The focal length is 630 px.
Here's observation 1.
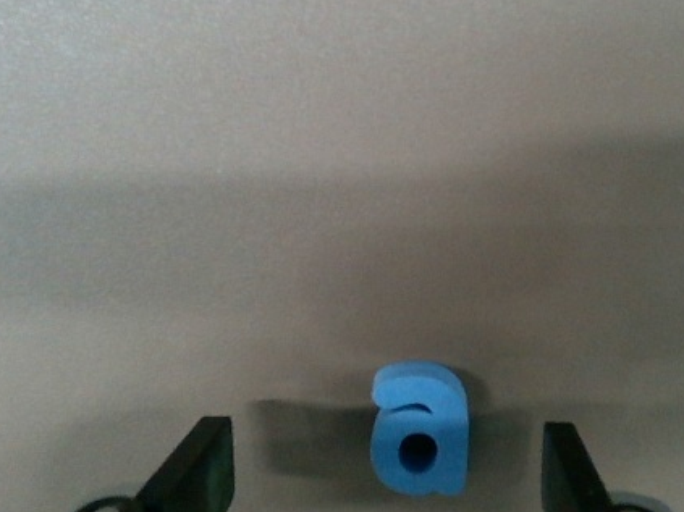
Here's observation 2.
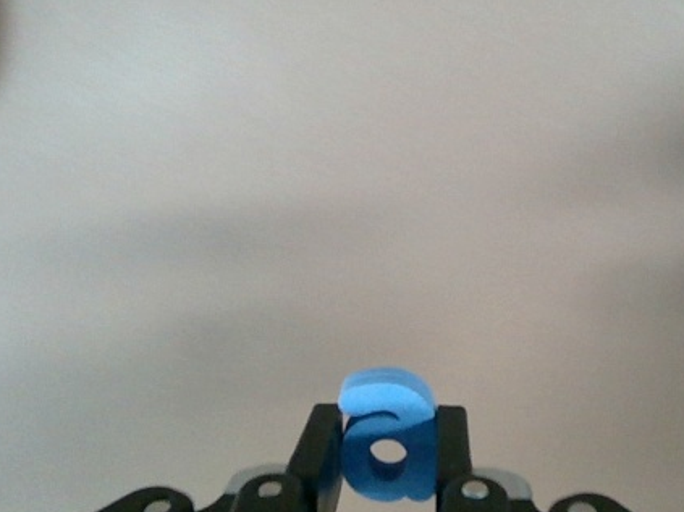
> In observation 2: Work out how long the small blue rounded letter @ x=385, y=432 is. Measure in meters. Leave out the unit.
0.032
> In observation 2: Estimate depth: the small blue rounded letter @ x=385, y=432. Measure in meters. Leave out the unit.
0.148
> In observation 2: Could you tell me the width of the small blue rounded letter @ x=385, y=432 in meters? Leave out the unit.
0.022
